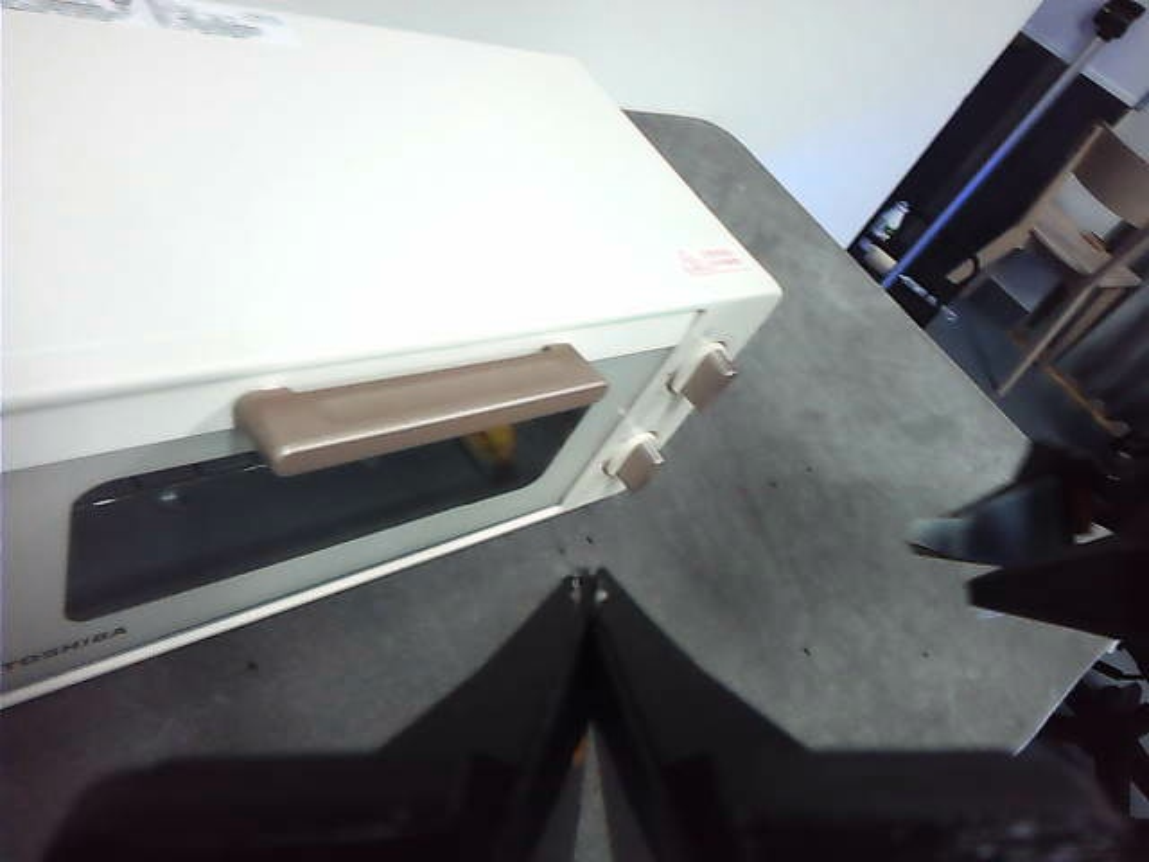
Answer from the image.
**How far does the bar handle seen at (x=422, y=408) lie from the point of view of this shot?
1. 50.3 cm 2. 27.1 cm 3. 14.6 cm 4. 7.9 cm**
2

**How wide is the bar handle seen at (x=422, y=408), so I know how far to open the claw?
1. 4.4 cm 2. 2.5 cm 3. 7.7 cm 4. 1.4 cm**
2

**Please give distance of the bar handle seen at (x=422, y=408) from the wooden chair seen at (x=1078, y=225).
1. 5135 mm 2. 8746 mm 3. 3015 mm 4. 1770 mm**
3

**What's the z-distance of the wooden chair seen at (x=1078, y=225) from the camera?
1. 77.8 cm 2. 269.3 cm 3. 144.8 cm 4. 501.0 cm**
2

